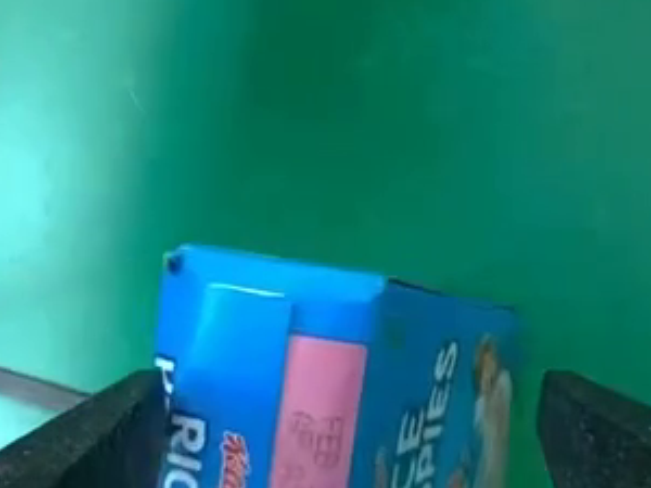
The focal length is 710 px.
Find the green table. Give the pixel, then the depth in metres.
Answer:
(632, 98), 0.209 metres

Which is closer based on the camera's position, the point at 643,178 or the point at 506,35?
the point at 643,178

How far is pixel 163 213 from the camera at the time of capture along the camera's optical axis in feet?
0.88

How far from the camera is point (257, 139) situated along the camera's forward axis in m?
0.26

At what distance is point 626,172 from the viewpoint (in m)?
0.21

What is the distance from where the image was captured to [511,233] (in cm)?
21.6

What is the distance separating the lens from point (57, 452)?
73 millimetres

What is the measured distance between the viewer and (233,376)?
102mm

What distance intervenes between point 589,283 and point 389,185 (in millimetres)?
69

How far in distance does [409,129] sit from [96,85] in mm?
137

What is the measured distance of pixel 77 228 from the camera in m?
0.28

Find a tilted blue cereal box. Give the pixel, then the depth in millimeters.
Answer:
(337, 456), 99 millimeters

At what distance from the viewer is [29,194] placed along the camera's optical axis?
11.71 inches

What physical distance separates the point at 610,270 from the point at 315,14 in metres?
0.13

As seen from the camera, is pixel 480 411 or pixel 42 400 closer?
pixel 480 411

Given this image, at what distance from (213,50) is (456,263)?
0.410ft

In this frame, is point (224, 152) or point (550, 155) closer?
point (550, 155)

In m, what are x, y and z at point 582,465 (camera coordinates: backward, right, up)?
(-0.093, 0.034, -0.029)

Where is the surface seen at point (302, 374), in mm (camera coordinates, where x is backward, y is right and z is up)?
(-99, -3, -18)
